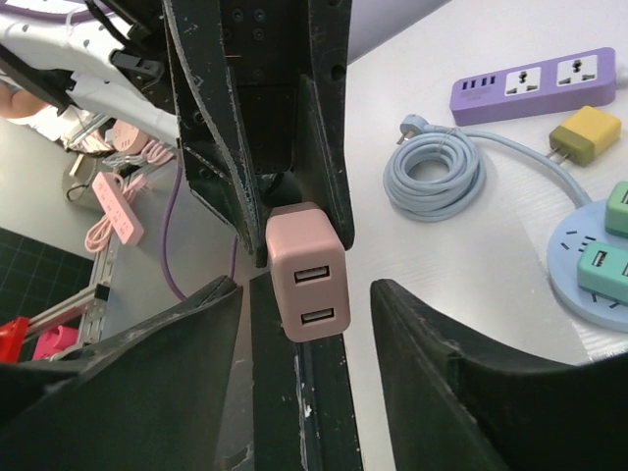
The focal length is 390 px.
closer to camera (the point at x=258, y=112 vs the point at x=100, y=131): The point at x=258, y=112
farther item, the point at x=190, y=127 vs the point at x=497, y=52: The point at x=497, y=52
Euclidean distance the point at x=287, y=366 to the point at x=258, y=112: 13.6 in
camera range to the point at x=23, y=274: 73.7 in
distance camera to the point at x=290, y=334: 5.6 in
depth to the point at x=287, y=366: 18.2 in
